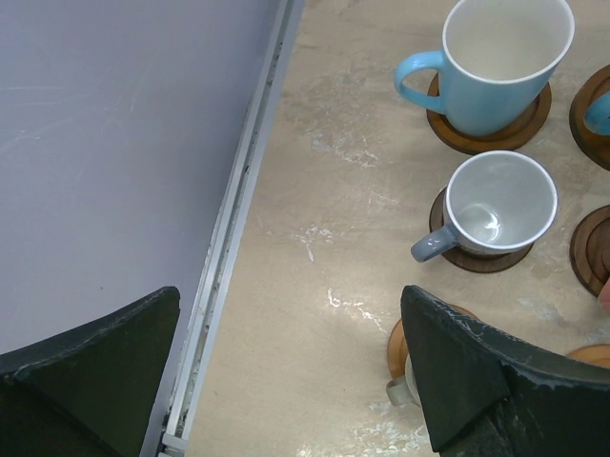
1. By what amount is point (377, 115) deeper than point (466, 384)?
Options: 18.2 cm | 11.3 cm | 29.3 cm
29.3 cm
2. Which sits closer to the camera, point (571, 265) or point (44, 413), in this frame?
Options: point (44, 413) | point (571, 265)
point (44, 413)
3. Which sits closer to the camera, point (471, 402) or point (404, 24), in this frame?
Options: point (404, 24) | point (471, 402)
point (471, 402)
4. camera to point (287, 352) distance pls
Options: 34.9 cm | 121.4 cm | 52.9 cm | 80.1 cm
34.9 cm
